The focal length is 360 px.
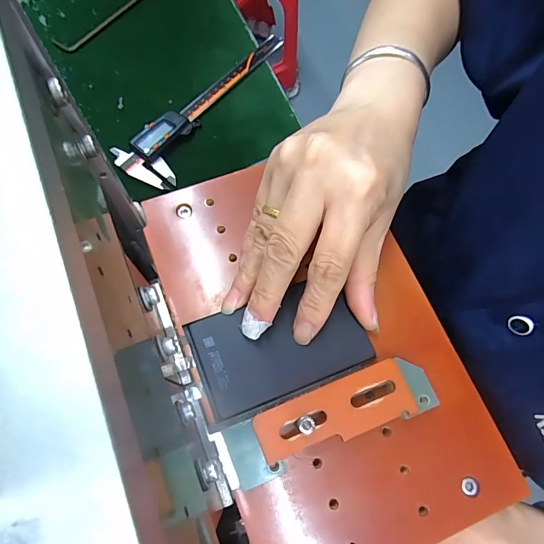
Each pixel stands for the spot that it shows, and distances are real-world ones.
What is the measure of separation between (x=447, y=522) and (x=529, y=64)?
25.3 centimetres

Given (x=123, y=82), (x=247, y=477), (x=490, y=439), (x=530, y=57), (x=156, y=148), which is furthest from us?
(x=123, y=82)

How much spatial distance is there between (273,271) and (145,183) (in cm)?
23.3

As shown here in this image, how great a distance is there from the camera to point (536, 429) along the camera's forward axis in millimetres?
188

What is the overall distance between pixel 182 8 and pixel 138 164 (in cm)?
23.1

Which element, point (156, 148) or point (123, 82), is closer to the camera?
point (156, 148)

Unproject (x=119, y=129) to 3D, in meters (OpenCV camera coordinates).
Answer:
(-0.155, -0.142, 0.382)

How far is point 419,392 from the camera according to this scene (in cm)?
18.1

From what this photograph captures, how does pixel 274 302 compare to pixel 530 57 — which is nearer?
pixel 274 302

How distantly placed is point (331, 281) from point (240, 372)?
66 mm

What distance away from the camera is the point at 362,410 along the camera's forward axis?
0.17 meters

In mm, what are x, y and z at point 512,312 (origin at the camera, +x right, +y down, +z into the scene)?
(130, 23, 197)

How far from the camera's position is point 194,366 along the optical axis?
0.19 meters

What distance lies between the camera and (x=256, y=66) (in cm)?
42.3

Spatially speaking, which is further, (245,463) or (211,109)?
(211,109)

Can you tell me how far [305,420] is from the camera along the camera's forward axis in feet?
0.55

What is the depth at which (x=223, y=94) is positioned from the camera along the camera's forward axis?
0.40m

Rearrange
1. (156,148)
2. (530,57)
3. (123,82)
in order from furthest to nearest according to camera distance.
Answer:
(123,82), (156,148), (530,57)

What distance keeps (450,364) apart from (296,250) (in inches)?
4.31

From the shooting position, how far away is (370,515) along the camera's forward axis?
166 mm

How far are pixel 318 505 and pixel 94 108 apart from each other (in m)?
0.42

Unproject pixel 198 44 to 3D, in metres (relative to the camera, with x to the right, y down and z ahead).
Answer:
(-0.084, -0.255, 0.439)

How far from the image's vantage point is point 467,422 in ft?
0.61
